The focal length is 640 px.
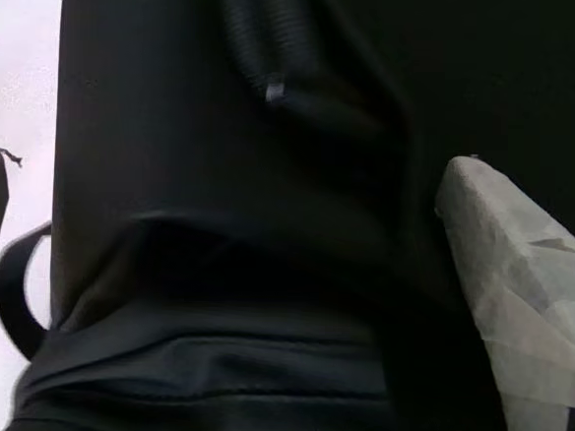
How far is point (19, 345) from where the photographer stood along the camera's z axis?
0.29 metres

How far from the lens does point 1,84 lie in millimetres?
424

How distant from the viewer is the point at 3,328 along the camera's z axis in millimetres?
298

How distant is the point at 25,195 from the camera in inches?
13.98

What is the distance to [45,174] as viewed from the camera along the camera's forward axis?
367mm
